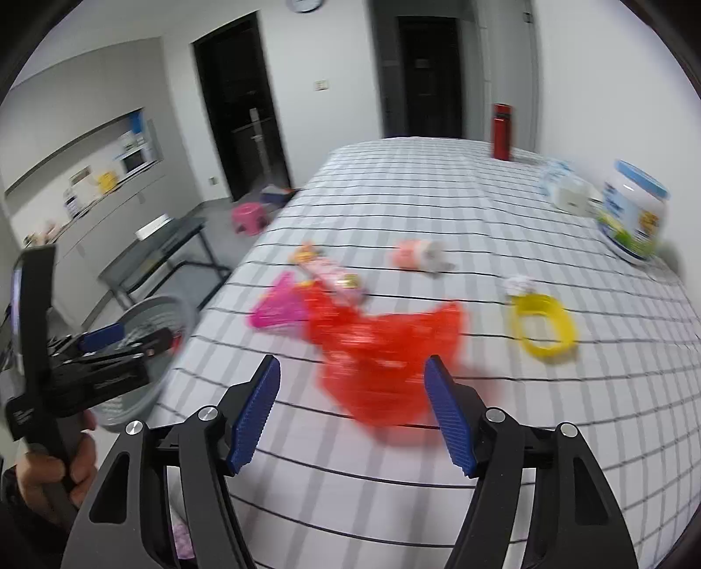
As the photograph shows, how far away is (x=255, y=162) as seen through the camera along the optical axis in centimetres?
287.2

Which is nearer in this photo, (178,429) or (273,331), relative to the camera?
(178,429)

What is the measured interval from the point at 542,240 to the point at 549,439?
39.1 centimetres

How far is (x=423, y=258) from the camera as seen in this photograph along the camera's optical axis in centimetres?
29.8

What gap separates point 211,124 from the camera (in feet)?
6.697

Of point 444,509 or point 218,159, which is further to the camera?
point 218,159

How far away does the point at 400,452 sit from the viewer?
0.174 meters

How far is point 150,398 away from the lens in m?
0.240

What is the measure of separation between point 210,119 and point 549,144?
9.332 ft

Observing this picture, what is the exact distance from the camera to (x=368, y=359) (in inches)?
6.39

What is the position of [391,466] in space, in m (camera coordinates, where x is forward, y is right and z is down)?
(0.167, 0.029, 0.122)

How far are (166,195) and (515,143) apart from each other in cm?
328.5

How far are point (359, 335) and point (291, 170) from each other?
2594 millimetres

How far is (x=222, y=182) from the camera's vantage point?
2574mm

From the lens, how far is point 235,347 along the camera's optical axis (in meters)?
0.264

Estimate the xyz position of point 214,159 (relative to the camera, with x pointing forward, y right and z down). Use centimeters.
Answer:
(237.7, -151.1, -151.6)

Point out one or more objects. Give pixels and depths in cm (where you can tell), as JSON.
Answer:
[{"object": "yellow ring", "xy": [543, 326]}, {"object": "checked table", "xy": [438, 184], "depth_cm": 51.4}, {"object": "red bag", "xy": [386, 350], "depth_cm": 16.4}, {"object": "pink net", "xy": [281, 309]}]

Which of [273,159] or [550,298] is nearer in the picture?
[550,298]
